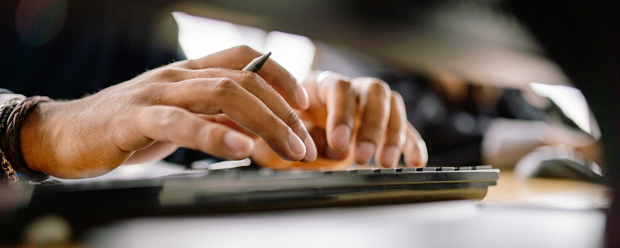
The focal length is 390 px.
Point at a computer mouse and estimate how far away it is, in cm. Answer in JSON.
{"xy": [567, 170], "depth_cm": 42.6}
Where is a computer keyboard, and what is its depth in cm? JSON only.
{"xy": [269, 188], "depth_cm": 20.9}
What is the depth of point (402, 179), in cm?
23.0
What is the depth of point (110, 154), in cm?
21.9
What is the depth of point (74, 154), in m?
0.23
